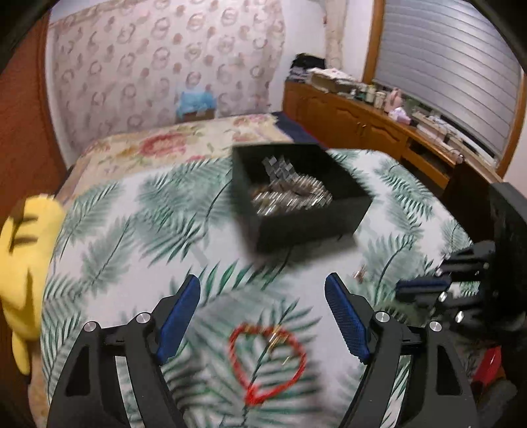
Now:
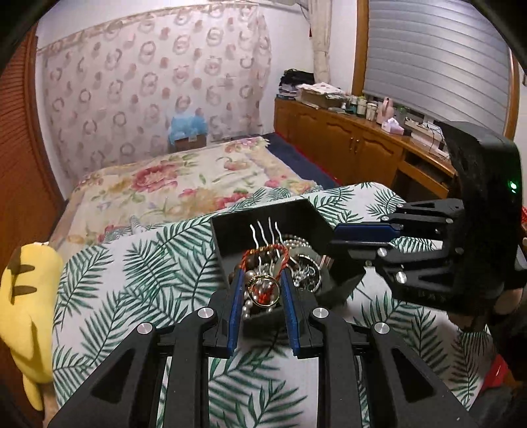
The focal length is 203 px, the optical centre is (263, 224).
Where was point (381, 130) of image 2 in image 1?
[388, 118]
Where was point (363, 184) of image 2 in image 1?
[368, 151]
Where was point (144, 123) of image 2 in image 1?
[154, 97]
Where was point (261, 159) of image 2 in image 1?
[269, 134]
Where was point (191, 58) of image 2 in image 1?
[204, 36]
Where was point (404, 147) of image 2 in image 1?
[410, 136]
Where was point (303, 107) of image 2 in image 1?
[313, 90]
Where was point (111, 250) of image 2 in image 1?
[125, 183]
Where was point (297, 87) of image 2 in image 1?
[308, 70]
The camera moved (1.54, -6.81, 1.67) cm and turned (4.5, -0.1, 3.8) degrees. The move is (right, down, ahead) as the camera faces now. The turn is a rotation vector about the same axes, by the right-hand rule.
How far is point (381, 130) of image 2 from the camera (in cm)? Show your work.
Same point in image 1: (388, 118)
Lens distortion: too large to triangulate
Estimated depth ≈ 113.5 cm
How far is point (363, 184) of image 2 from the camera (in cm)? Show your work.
Same point in image 1: (368, 151)
Lens distortion: too large to triangulate
Estimated depth ≈ 41.2 cm
